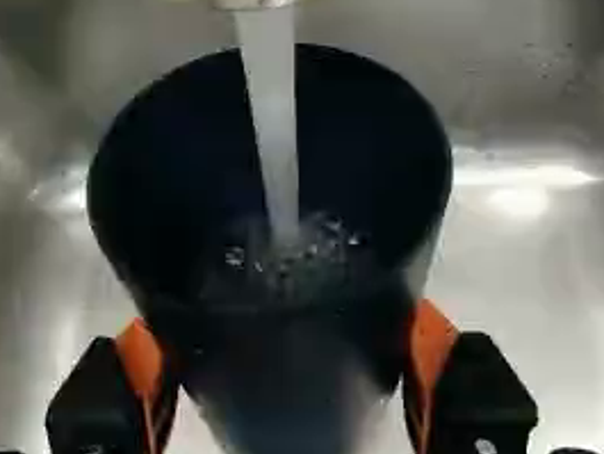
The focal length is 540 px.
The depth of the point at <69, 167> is 17.5 in.
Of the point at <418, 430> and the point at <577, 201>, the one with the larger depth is the point at <577, 201>.
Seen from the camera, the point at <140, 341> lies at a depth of 6.2 in.
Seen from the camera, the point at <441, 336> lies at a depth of 6.3 in.
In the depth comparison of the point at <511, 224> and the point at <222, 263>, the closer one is the point at <222, 263>.
